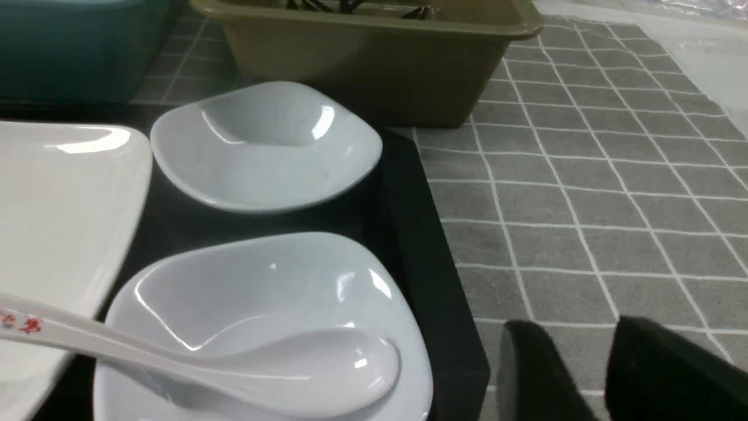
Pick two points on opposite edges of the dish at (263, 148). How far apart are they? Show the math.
True size ≈ 12.4 cm
Edge pixels: (166, 175), (366, 123)
Apparent size = √((366 - 166)² + (175 - 123)²) = 207 px
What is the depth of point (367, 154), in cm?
32.1
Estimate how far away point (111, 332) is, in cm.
21.1
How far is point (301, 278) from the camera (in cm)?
24.5
